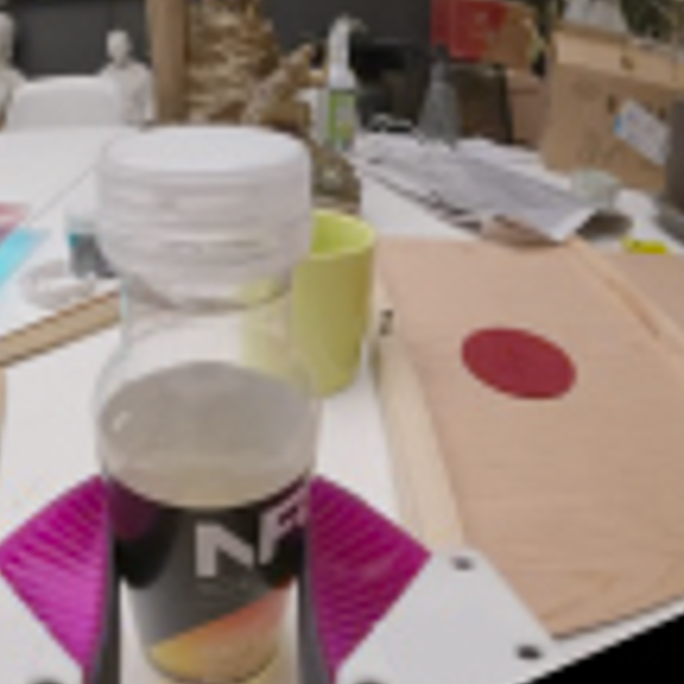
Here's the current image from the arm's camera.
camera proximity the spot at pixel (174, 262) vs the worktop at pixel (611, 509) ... The spot at pixel (174, 262)
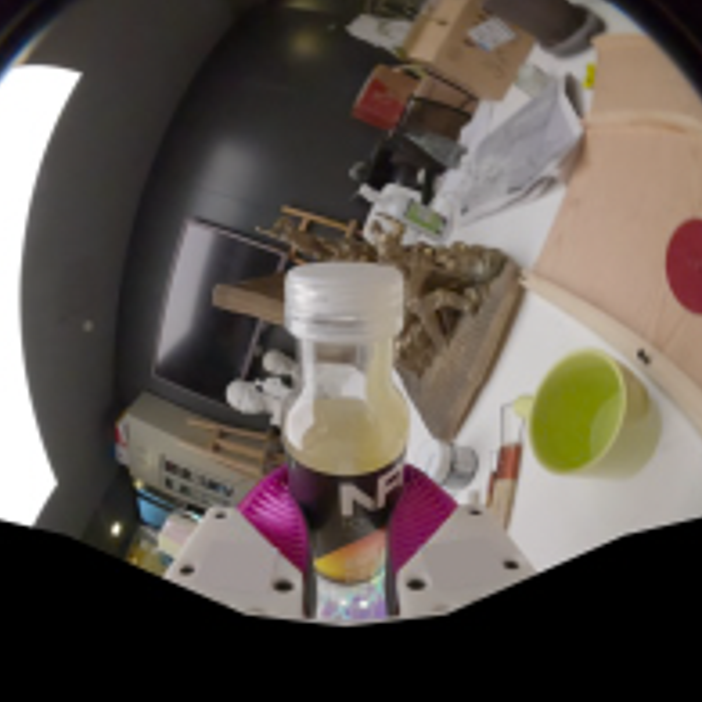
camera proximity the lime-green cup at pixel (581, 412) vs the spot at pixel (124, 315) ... The lime-green cup at pixel (581, 412)
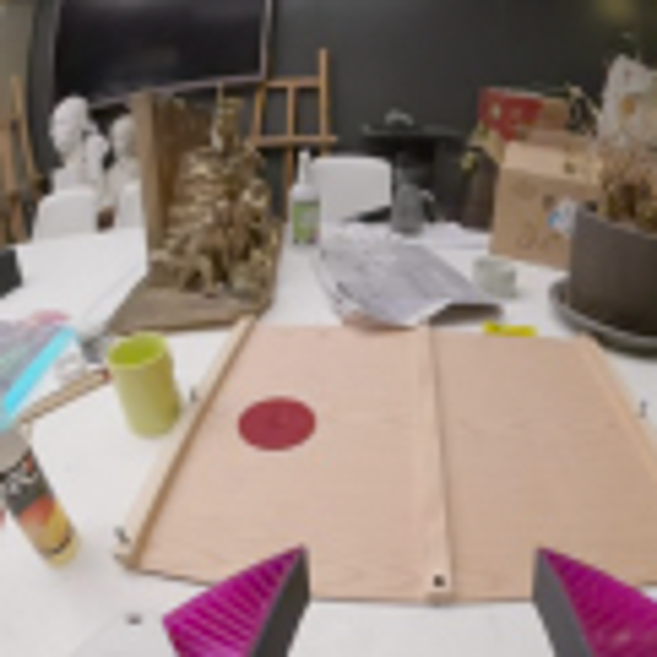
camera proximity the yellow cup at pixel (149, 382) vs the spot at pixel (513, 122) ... The yellow cup at pixel (149, 382)
